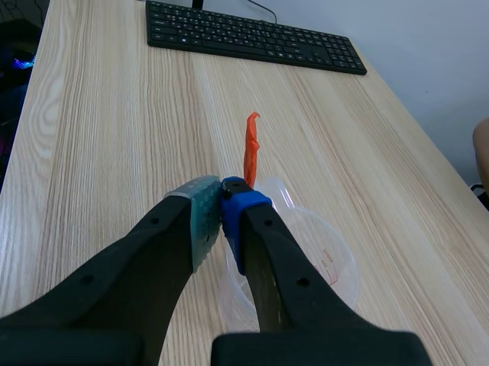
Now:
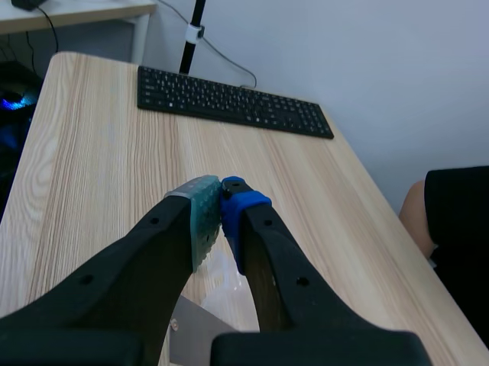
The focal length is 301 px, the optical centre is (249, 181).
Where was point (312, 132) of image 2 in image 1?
[342, 67]
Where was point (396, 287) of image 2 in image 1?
[445, 227]
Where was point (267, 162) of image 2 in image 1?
[293, 98]
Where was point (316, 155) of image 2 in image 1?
[348, 91]
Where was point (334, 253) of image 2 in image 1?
[373, 191]
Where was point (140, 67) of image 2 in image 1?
[148, 2]
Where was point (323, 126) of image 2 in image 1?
[354, 61]
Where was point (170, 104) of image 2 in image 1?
[183, 40]
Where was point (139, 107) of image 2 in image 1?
[149, 44]
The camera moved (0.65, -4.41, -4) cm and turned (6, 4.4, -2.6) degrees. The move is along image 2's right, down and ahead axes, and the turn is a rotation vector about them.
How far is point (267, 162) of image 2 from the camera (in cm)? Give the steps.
In image 1: (293, 98)
Lens distortion: small
With the camera's turn undone = (293, 98) rotated by (-6, -4.4, 2.6) degrees = (272, 133)
Disparity in y = 133 − 162 = -29 px
Pixels from centre = 133 − 181 = -48 px
Depth = (focal length × move down − pixels from centre × move ahead) ÷ disparity = (301 × (-4.41) − (-48) × (-4)) ÷ (-29) = (-1327.41 − 192) ÷ (-29) = -1519.41 ÷ (-29) = 52.4 cm
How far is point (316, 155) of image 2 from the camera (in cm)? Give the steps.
In image 1: (348, 91)
Lens distortion: small
With the camera's turn undone = (348, 91) rotated by (-6, -4.4, 2.6) degrees = (324, 130)
Disparity in y = 130 − 155 = -25 px
Pixels from centre = 130 − 181 = -51 px
Depth = (focal length × move down − pixels from centre × move ahead) ÷ disparity = (301 × (-4.41) − (-51) × (-4)) ÷ (-25) = (-1327.41 − 204) ÷ (-25) = -1531.41 ÷ (-25) = 61.3 cm
